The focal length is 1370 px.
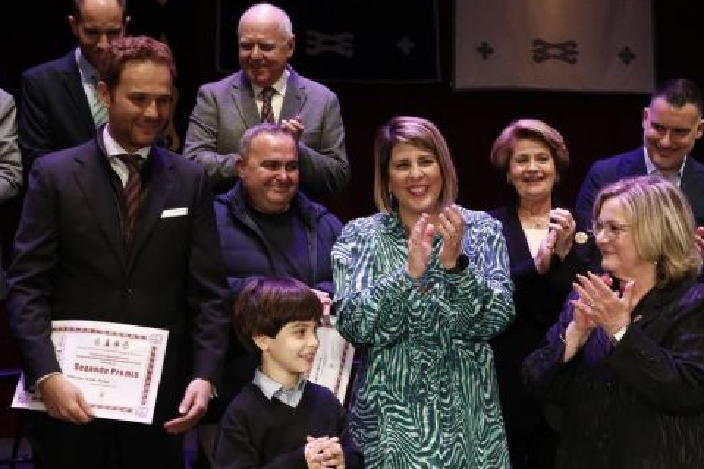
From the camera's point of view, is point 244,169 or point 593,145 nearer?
point 244,169

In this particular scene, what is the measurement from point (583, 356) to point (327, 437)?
2.51 ft

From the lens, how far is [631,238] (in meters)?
3.81

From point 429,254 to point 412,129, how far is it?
48 centimetres

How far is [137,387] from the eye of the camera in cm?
406

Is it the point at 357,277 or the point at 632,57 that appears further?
the point at 632,57

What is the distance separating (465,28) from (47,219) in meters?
3.81

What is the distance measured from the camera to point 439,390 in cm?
410

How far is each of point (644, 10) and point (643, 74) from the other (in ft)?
1.16

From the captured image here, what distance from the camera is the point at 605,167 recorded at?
5.30 meters

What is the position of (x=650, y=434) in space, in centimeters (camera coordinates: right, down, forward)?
(82, 55, 372)

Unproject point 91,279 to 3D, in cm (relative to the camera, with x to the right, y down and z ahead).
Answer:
(-79, 14, 417)

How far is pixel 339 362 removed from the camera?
174 inches

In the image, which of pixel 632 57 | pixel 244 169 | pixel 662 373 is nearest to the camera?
pixel 662 373

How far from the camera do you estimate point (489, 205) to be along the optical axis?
7854 mm

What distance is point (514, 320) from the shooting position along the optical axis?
4.57 m

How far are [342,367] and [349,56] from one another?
3216 mm

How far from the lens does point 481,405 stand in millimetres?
4151

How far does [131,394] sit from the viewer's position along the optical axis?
406cm

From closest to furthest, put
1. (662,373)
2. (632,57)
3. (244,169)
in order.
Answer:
(662,373) < (244,169) < (632,57)

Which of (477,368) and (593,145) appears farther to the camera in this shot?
(593,145)

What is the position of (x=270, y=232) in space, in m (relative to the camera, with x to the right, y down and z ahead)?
(-0.28, -0.01, 4.71)

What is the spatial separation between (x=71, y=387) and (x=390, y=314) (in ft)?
3.15
